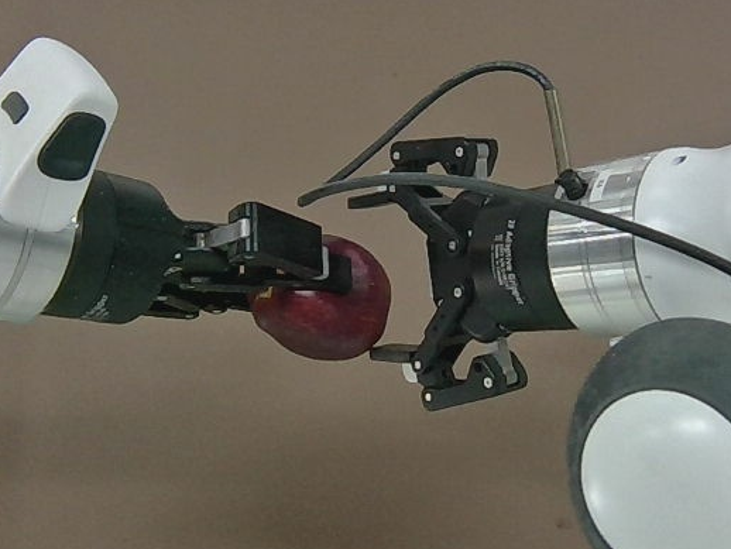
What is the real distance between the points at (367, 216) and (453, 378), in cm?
35.9
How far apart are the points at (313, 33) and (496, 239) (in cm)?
49.2
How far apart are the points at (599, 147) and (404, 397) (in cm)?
29.2
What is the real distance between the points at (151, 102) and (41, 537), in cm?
40.0
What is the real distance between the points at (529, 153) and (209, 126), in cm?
29.8
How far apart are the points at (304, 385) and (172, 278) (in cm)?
36.2
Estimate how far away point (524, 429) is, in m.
0.861
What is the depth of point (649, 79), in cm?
90.4
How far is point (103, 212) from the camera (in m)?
0.457
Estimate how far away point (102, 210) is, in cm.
45.6
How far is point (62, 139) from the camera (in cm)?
41.6
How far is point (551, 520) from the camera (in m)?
0.852
